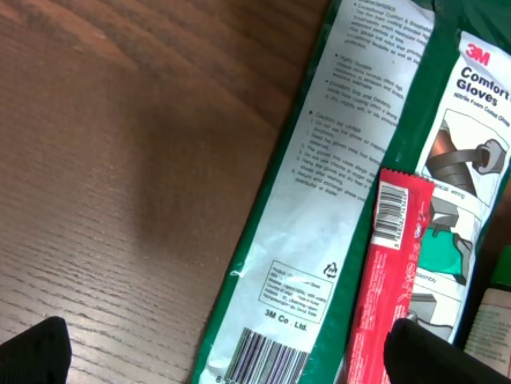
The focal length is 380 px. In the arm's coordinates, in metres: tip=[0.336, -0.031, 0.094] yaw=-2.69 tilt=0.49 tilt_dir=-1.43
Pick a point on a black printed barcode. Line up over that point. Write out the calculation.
Black printed barcode: pixel (266, 367)
Going straight down, the gripper lands at: (191, 271)
Error right in the picture: about 0.038 m
Error up in the picture: about -0.047 m
Picture right, in the arm's axes = (cos(yaw), sin(yaw)) = (cos(-2.69), sin(-2.69)) = (-0.900, -0.436)
Picture up, in the arm's axes = (-sin(yaw), cos(yaw)) = (0.436, -0.900)
Move = error right * picture right + error up * picture up = 0.038 * (-0.900, -0.436) + (-0.047) * (0.436, -0.900) = (-0.055, 0.026) m
Target = tip + move = (0.336, -0.031) + (-0.055, 0.026) = (0.281, -0.005) m
Distance to move = sqrt((-0.055)^2 + 0.026^2) = 0.061 m
Lined up to begin with (within 0.02 m)? 0.061 >= 0.02, so no
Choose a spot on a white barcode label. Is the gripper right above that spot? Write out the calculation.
White barcode label: pixel (392, 194)
Going straight down, the gripper lands at: (191, 271)
Error right in the picture: about 0.102 m
Error up in the picture: about 0.041 m
Picture right, in the arm's axes = (cos(yaw), sin(yaw)) = (cos(-2.69), sin(-2.69)) = (-0.900, -0.436)
Picture up, in the arm's axes = (-sin(yaw), cos(yaw)) = (0.436, -0.900)
Move = error right * picture right + error up * picture up = 0.102 * (-0.900, -0.436) + 0.041 * (0.436, -0.900) = (-0.074, -0.081) m
Target = tip + move = (0.336, -0.031) + (-0.074, -0.081) = (0.262, -0.112) m
Distance to move = sqrt((-0.074)^2 + (-0.081)^2) = 0.110 m
Lined up (within 0.02 m)? 0.110 >= 0.02, so no
